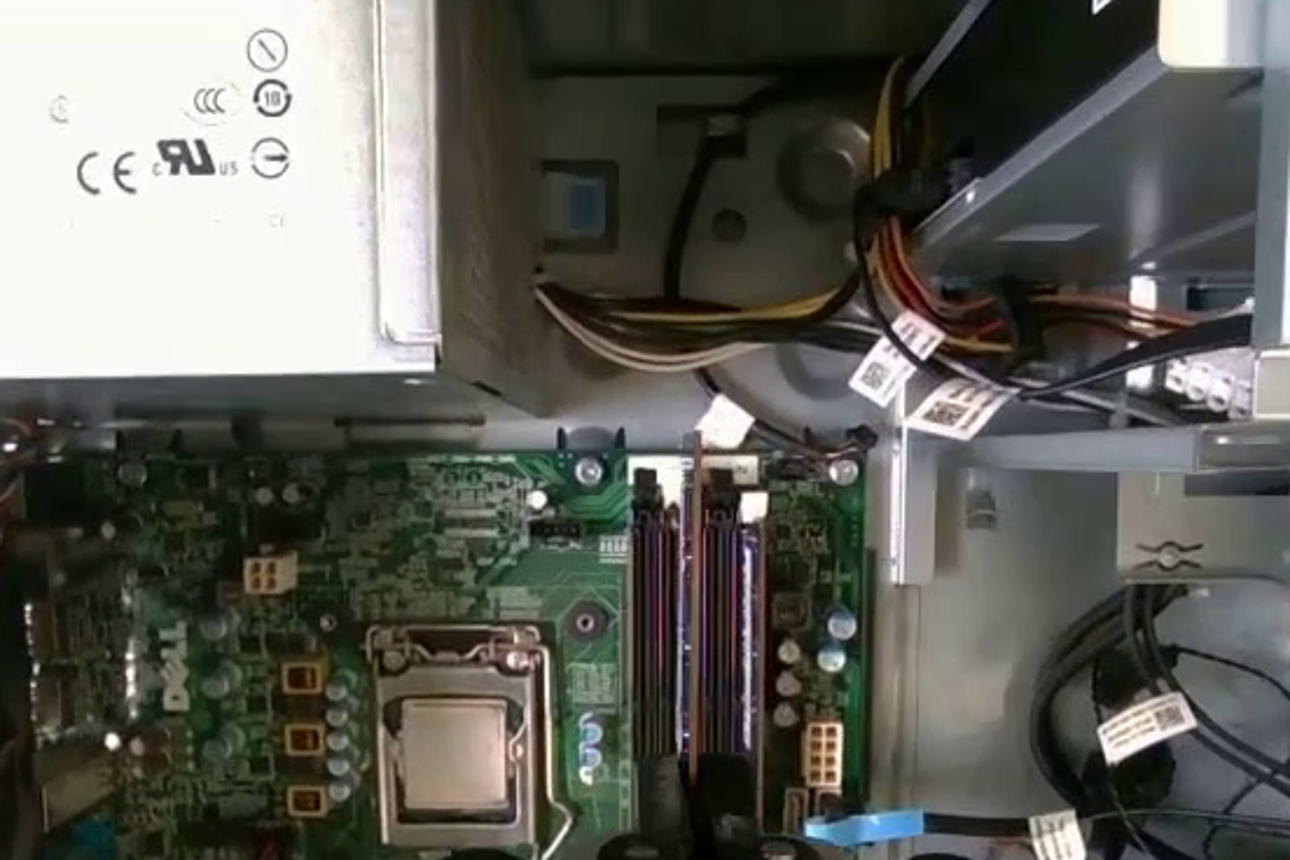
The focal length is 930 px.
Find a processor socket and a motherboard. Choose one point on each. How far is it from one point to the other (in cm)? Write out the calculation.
Processor socket: at (461, 690), depth ~ 26.7 cm
Motherboard: at (351, 667), depth ~ 27.0 cm
Difference across the image ~ 3.3 cm
Depth difference = 27.0 - 26.7 = 0.3 cm
Distance = sqrt(difference across the image**2 + depth difference**2) = sqrt(3.3**2 + 0.3**2) = 3.3 cm
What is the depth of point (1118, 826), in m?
0.252
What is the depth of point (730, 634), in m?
0.250
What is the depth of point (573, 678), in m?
0.270
